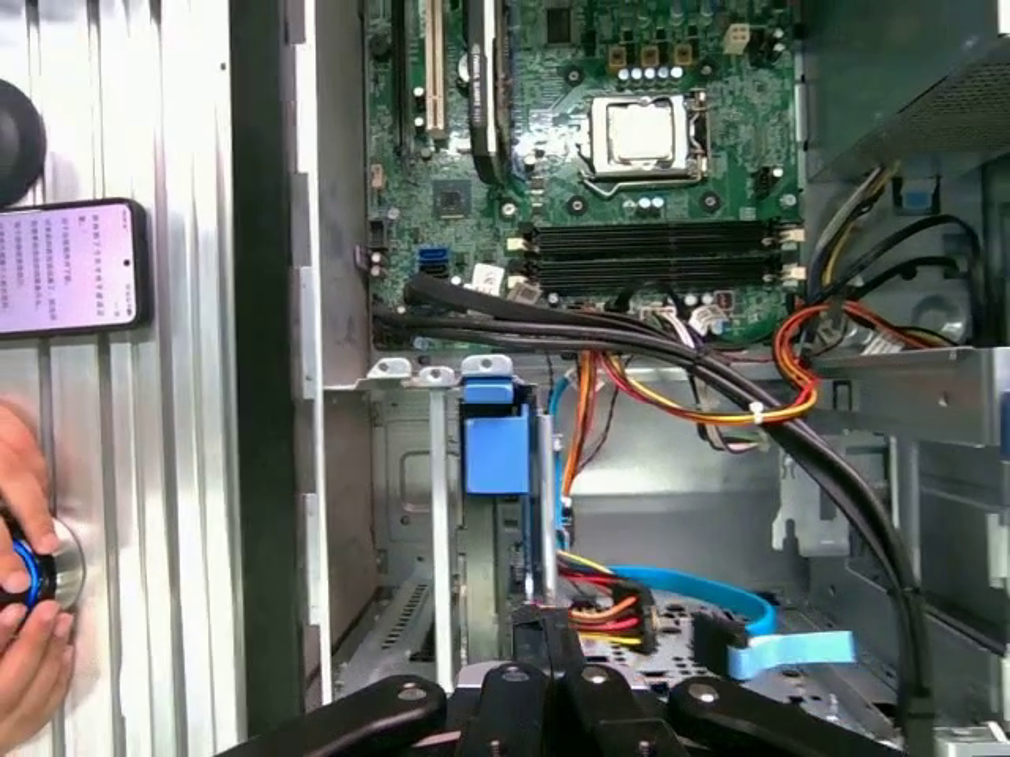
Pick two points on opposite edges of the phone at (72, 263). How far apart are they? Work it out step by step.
True size ≈ 7.9 cm
Endpoints: (69, 202), (77, 333)
Size in the image = √((77 − 69)² + (333 − 202)²) = 131 px
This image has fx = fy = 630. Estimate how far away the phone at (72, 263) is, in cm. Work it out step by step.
Depth = focal length × true size / size in the image = 630 × 7.9 / 131 = 38.0 cm
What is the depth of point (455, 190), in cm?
35.6
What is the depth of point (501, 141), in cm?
30.5
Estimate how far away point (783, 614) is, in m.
0.338
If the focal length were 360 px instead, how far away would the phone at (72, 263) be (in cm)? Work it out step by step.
Depth = focal length × true size / size in the image = 360 × 7.9 / 131 = 21.7 cm
